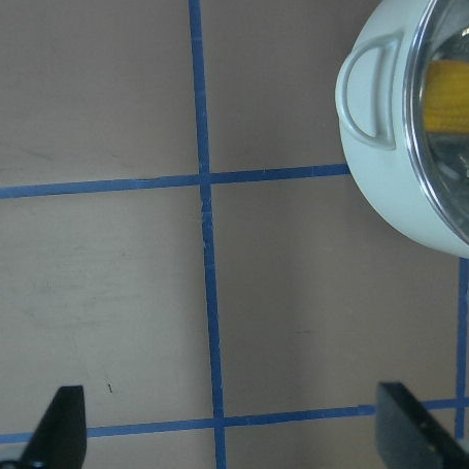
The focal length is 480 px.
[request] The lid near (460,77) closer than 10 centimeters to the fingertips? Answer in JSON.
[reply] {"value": false}
